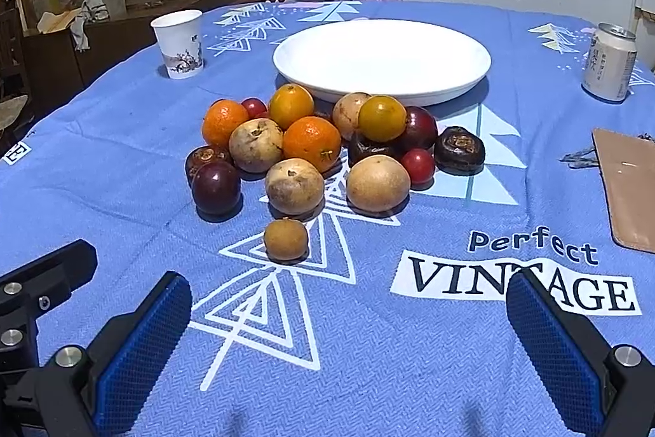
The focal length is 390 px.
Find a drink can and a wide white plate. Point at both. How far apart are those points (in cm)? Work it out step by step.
Drink can: pixel (614, 46), depth ≈ 38.0 cm
Wide white plate: pixel (419, 63), depth ≈ 48.3 cm
Offset in the image plane ≈ 23.1 cm
Depth offset = 48.3 − 38.0 = 10.3 cm
Straight-line distance = √(offset in the image plane² + depth offset²) = √(23.1² + 10.3²) = 25.3 cm
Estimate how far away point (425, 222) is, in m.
0.271
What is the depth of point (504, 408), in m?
0.154
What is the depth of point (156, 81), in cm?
49.5
